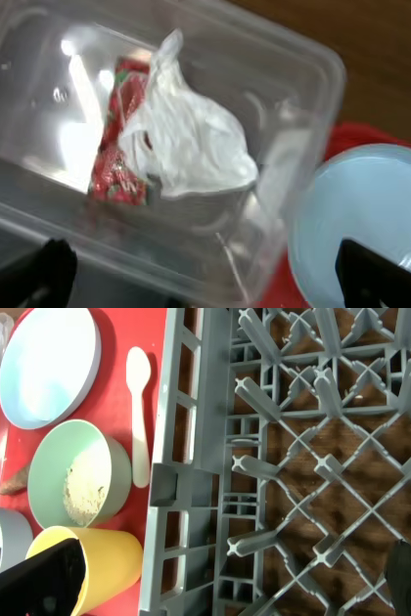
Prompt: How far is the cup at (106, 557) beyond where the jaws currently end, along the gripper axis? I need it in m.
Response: The cup at (106, 557) is 0.129 m ahead.

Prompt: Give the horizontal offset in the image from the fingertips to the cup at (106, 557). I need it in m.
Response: Approximately 0.110 m to the left.

